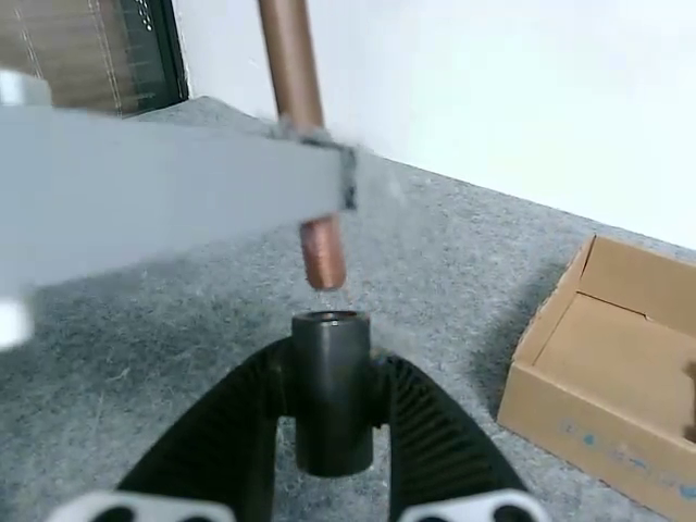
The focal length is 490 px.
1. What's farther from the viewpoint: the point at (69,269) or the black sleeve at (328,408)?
The black sleeve at (328,408) is farther.
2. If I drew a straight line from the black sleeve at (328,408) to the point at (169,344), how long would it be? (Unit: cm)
Best guess: 25.6 cm.
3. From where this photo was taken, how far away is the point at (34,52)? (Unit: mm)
I'd estimate 606 mm.
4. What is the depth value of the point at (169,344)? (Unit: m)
It's about 0.332 m away.
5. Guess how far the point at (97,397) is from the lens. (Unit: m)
The depth is 0.296 m.
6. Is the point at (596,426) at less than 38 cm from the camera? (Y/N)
Y.
